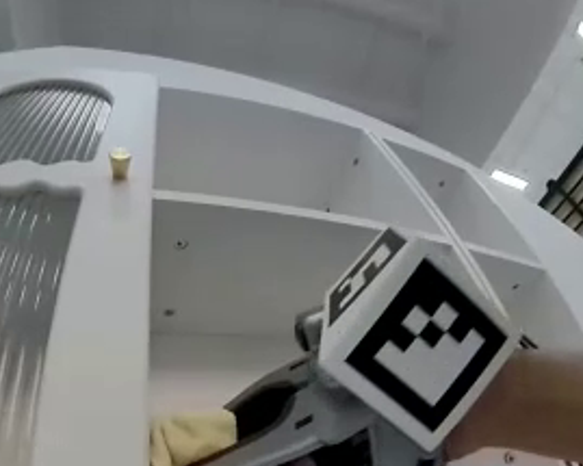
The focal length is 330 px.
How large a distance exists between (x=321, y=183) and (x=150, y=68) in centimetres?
127.5

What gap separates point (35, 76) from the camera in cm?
39.4

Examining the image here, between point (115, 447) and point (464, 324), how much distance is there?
165 millimetres

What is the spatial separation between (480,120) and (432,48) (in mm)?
1181

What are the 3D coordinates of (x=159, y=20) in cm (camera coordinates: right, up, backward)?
(-116.5, 215.3, -291.2)

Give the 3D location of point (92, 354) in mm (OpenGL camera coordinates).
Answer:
(-107, -63, -146)

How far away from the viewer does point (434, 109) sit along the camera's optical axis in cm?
412.7

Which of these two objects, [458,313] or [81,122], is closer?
[458,313]

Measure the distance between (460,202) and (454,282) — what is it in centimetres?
74.3

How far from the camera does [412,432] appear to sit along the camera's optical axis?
115 millimetres

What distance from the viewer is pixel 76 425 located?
0.380ft

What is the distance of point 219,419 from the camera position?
16.6cm

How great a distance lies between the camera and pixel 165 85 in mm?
516

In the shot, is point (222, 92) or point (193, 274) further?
point (222, 92)

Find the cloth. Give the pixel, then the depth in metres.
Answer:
(191, 443), 0.147 metres

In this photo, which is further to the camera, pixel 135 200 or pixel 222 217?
pixel 222 217

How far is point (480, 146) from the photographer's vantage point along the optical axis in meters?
4.583

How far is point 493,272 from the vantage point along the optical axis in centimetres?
52.4
